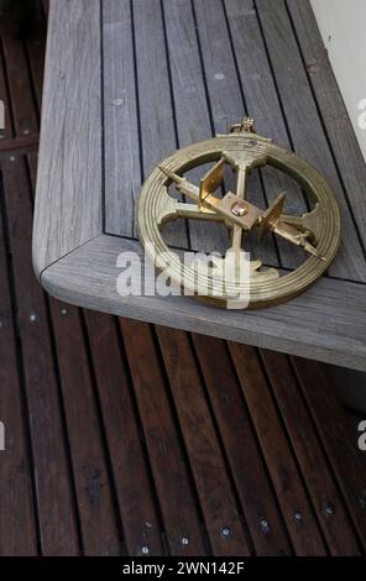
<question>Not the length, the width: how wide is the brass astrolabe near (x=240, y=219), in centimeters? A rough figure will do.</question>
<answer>20</answer>
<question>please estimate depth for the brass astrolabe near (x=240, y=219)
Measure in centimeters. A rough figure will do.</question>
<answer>107</answer>
